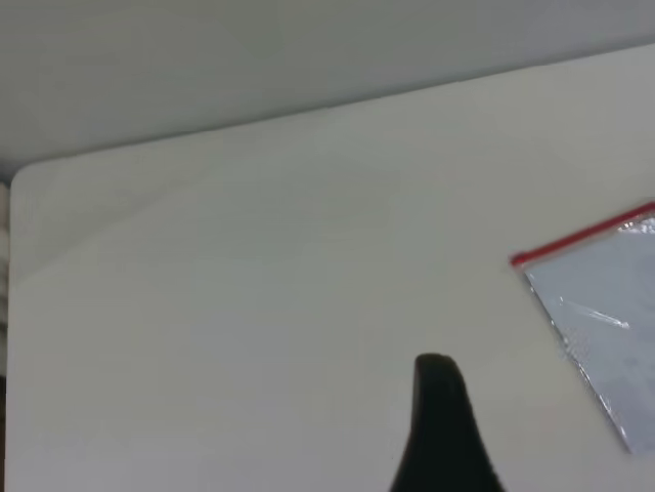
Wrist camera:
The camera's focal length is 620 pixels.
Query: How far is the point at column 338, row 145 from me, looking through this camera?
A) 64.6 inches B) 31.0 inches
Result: B)
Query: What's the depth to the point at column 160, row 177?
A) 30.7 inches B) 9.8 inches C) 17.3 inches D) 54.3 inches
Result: A)
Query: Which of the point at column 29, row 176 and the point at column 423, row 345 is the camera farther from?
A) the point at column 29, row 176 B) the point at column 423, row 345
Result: A)
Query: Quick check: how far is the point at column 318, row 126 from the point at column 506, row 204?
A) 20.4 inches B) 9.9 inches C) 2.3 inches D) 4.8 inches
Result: B)
